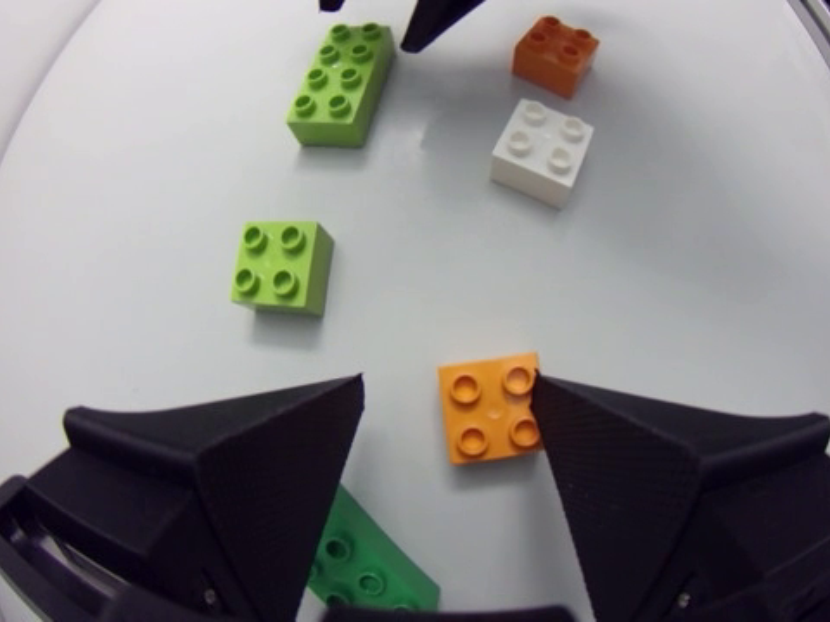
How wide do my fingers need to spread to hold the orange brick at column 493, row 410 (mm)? approximately 27 millimeters
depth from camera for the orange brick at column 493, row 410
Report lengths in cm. approximately 11.4 centimeters
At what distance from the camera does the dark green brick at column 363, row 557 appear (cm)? approximately 10.3 centimeters
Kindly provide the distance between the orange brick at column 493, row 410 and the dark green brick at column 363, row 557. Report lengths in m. approximately 0.066 meters
